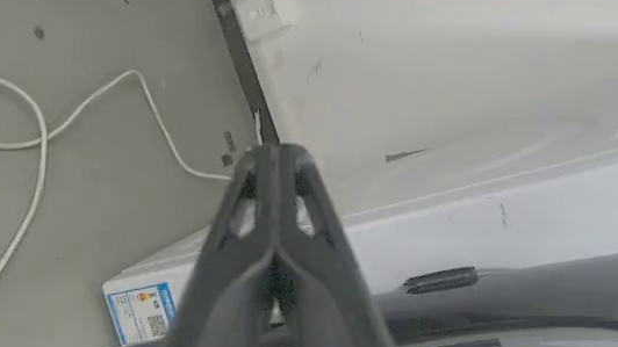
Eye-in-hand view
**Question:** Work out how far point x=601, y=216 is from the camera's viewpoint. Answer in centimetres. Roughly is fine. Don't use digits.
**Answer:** Fifty-five centimetres.

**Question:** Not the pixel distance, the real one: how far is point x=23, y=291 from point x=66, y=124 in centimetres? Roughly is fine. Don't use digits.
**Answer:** Twenty-five centimetres.

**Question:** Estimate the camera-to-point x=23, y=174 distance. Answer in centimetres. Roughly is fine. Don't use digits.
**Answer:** Seventy-three centimetres.

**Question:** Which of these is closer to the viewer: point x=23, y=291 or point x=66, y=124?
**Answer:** Point x=23, y=291.

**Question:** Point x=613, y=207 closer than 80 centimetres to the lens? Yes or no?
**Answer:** Yes.

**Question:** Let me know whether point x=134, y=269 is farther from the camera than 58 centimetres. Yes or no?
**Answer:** Yes.

